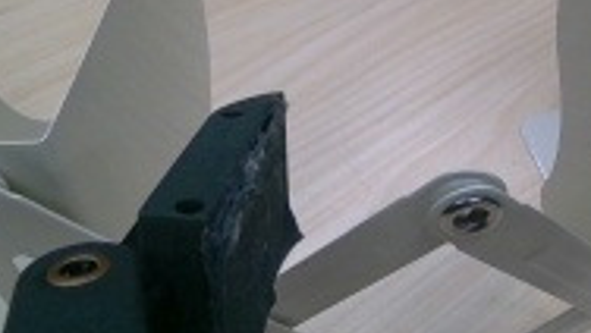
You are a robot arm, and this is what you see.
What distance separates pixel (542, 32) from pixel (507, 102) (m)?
0.057 meters
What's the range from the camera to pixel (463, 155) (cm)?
29.8 centimeters
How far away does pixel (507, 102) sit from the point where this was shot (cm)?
31.5 centimeters
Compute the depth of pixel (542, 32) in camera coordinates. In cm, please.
34.4 centimeters
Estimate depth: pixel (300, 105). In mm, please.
327 millimeters
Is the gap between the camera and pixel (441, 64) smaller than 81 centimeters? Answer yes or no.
yes
